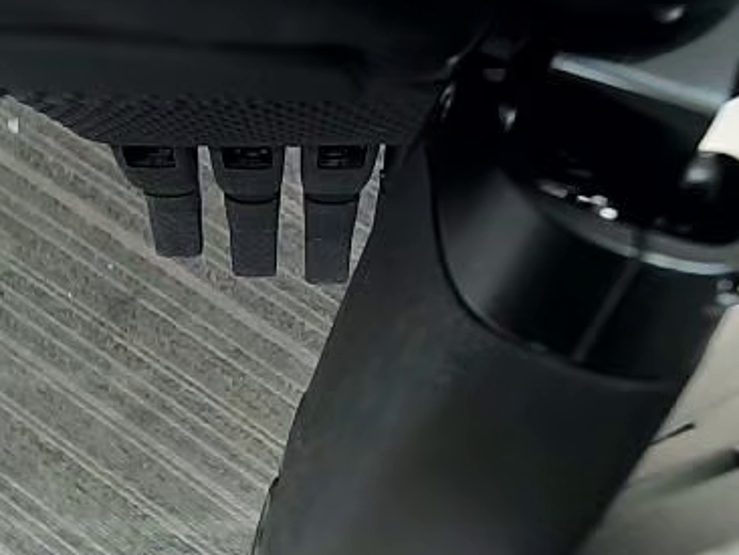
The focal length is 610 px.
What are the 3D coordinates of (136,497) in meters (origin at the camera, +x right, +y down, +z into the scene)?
(-0.208, 0.196, 0.533)

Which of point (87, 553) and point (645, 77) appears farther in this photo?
point (87, 553)

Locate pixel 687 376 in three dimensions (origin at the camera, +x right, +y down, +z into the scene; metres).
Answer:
(0.029, 0.009, 0.061)

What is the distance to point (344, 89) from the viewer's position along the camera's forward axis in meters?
0.070

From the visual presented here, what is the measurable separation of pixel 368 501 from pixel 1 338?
1.893 feet

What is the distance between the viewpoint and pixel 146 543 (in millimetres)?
530

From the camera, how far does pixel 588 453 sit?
64 millimetres

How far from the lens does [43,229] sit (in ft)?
1.808

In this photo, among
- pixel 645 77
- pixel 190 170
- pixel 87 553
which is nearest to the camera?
pixel 645 77

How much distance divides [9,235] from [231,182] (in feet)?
1.717

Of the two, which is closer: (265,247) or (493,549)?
(493,549)

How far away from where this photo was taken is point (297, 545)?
85mm

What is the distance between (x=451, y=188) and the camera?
6.1 cm

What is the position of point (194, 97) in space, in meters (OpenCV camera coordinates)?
(-0.021, -0.022, 0.072)

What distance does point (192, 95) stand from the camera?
0.237 feet

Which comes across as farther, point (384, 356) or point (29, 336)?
point (29, 336)

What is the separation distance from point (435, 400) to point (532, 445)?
0.41 inches

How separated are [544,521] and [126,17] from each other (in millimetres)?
67

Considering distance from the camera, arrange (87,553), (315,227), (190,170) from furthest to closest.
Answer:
1. (87,553)
2. (315,227)
3. (190,170)

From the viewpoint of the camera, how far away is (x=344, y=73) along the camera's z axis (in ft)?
0.215

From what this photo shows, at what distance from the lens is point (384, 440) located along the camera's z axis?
0.232ft

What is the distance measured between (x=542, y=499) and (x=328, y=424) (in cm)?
2.6

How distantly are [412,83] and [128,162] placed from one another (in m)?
0.071
